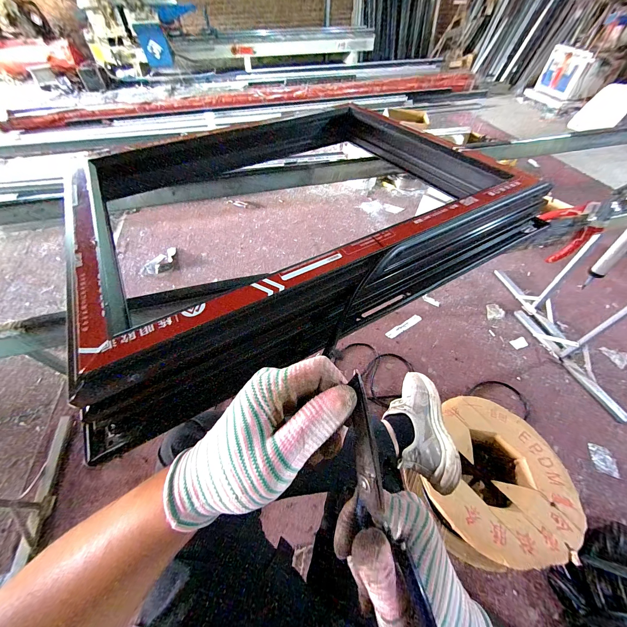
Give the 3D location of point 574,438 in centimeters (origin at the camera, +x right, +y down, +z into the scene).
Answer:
(104.7, 50.1, 107.5)

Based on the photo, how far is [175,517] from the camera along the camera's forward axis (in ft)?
0.567

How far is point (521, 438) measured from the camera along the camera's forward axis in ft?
3.040

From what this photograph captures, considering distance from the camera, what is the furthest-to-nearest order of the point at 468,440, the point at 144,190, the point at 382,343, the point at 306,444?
the point at 382,343 → the point at 468,440 → the point at 144,190 → the point at 306,444

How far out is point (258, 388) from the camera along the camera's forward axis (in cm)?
17.8

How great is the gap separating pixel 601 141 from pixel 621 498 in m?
1.212

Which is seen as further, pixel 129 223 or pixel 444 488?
pixel 129 223

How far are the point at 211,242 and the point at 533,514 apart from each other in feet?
6.916

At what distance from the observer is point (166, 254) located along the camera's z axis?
1843mm

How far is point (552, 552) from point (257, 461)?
3.418ft

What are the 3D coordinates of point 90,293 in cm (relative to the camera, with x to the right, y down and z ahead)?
(-21.8, -1.9, 26.2)

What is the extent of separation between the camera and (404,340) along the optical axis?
53.79 inches

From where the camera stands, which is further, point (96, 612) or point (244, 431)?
point (96, 612)

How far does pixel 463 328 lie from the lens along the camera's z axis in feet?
4.699

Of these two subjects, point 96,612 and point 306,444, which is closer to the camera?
point 306,444

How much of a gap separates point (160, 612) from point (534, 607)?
105.3cm

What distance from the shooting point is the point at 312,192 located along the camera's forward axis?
2.392 m

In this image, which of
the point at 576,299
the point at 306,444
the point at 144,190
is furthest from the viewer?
the point at 576,299

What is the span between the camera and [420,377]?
0.690 metres

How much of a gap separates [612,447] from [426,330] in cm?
80.3

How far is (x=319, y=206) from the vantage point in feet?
7.305

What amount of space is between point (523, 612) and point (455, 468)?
70.8 cm

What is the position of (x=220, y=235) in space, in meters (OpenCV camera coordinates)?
(-0.697, -0.584, 2.003)
